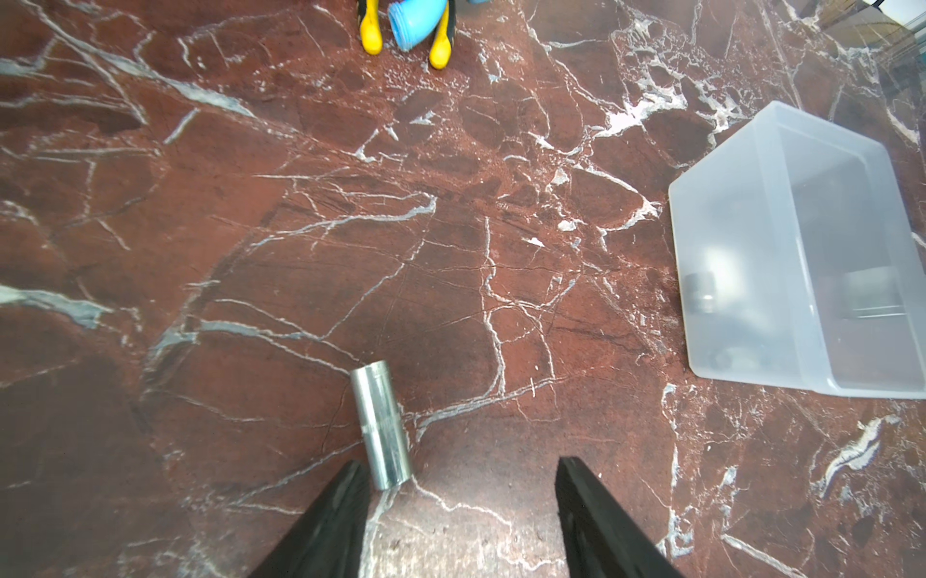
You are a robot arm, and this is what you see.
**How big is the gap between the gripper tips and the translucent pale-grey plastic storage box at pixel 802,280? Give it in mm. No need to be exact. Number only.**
180

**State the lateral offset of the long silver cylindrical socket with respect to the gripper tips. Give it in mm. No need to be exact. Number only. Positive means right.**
-35

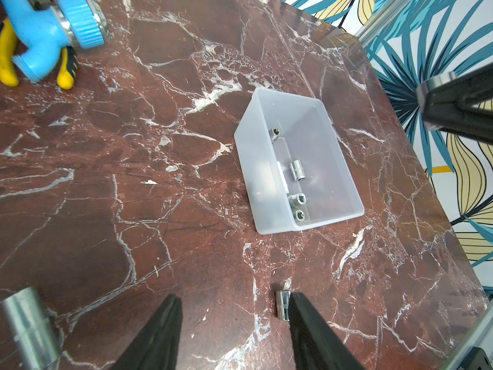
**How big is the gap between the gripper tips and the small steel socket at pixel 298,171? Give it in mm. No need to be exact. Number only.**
222

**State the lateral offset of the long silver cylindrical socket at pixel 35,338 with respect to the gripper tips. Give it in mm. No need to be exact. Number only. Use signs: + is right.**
-126

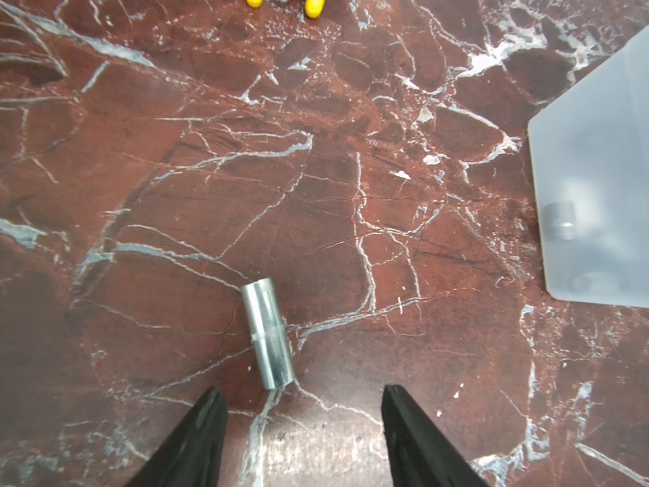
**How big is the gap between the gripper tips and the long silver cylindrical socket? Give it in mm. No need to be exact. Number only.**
43

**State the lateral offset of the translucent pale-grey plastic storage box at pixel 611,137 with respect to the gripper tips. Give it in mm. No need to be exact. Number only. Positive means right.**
181

